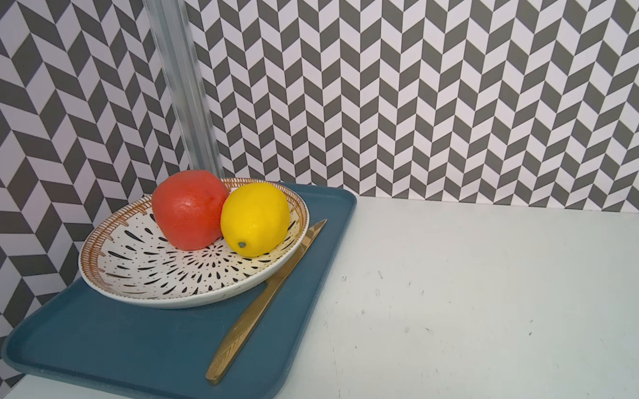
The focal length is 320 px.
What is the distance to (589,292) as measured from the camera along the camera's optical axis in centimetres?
28.6

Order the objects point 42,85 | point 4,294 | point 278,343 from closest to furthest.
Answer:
point 278,343, point 4,294, point 42,85

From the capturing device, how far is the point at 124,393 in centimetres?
21.8

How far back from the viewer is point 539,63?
0.380 meters

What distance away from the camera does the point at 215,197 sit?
13.34 inches

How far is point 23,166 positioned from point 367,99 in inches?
14.65

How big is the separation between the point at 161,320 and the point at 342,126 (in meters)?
0.316

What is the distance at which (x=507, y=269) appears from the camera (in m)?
0.316

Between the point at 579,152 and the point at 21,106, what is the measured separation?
613 millimetres

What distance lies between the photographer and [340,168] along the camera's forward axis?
1.589 ft

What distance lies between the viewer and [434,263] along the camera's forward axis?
326 mm

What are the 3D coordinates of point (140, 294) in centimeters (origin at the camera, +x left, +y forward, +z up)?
(15.6, 28.2, -7.9)

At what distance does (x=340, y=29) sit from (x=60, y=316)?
411 mm

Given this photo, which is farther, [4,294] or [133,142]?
[133,142]

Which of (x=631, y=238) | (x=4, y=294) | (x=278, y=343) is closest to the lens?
(x=278, y=343)

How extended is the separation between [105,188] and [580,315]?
1.617ft

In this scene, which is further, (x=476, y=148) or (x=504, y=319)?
(x=476, y=148)

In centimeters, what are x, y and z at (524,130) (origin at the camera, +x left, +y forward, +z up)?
(-26.8, 41.4, 8.4)

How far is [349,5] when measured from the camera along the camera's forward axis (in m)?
0.394

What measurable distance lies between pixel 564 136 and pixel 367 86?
26.0 centimetres

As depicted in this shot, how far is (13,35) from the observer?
0.284m

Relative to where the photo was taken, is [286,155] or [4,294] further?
[286,155]

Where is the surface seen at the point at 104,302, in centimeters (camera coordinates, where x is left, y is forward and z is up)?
(19.9, 30.1, -9.1)
